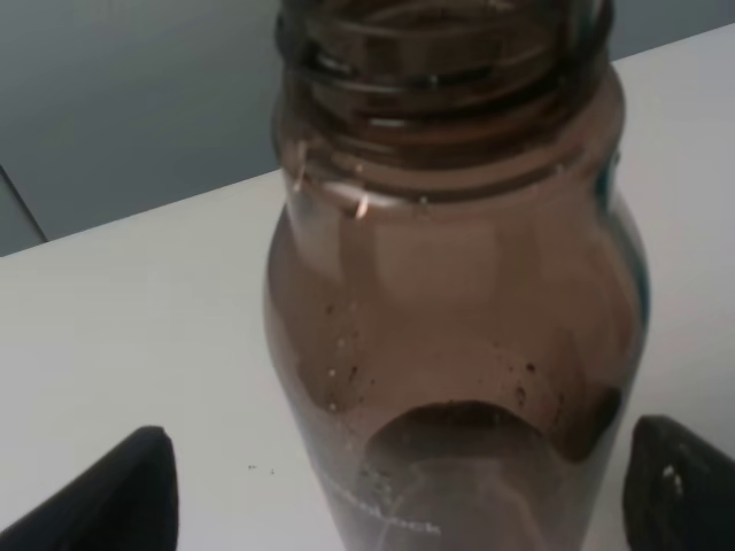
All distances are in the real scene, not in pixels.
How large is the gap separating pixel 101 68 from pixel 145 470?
1.314 feet

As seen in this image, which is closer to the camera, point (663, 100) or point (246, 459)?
point (246, 459)

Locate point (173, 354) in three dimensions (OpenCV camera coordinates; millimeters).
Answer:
(-84, 36, 306)

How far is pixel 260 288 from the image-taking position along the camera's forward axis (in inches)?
12.95

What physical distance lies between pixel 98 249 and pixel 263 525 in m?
0.178

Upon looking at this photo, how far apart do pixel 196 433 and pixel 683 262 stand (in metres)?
0.223

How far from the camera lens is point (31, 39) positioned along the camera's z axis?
41.4 cm

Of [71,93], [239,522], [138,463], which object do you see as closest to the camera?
[138,463]

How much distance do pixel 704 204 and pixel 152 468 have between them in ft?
1.032

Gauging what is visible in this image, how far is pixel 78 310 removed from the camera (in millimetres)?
329

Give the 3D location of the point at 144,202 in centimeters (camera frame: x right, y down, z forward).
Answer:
(-16.3, -5.1, 51.6)

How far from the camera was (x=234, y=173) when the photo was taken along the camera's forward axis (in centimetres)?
52.6

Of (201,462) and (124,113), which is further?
(124,113)

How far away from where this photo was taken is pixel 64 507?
3.25 inches

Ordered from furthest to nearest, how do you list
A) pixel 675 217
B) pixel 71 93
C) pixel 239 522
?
pixel 71 93 → pixel 675 217 → pixel 239 522

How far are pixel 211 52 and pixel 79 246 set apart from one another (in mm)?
170

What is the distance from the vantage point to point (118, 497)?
0.289ft

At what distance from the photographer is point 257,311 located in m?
0.319

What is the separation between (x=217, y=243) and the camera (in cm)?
35.2

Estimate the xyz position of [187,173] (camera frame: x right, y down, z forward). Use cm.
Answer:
(-13.0, -7.2, 51.2)

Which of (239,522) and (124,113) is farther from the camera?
(124,113)

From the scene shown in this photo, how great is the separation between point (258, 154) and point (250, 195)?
0.155 metres

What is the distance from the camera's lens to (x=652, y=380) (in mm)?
275
